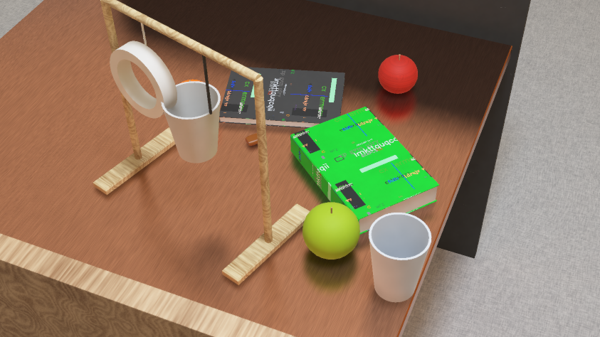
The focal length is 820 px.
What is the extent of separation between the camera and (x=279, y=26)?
1537 millimetres

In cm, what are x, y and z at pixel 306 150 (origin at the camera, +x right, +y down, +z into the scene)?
(1.0, -2.8, 124.6)

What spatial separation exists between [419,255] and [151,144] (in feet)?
1.63

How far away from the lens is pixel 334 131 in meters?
1.28

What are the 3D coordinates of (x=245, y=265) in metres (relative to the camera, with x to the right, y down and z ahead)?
(-0.074, 0.133, 1.119)

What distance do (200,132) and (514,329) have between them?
1.04 m

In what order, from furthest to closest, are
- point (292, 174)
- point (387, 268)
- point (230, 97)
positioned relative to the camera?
point (230, 97)
point (292, 174)
point (387, 268)

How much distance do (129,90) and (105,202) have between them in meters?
0.19

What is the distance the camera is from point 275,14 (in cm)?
156.5

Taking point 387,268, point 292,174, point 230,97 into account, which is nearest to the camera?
point 387,268

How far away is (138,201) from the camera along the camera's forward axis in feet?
4.01

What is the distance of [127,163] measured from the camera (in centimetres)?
126.5

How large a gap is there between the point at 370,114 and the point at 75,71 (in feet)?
1.76

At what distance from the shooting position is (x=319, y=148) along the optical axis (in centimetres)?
124.9

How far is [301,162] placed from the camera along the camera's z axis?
4.170 ft

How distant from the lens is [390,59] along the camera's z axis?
4.474 ft

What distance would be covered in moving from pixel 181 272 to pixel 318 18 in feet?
2.09

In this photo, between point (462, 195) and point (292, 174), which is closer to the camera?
point (292, 174)

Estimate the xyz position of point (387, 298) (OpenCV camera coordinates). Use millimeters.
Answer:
(116, 172, 1083)

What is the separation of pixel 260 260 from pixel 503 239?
3.380ft

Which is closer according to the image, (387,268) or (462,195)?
(387,268)

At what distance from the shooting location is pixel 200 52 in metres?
0.98
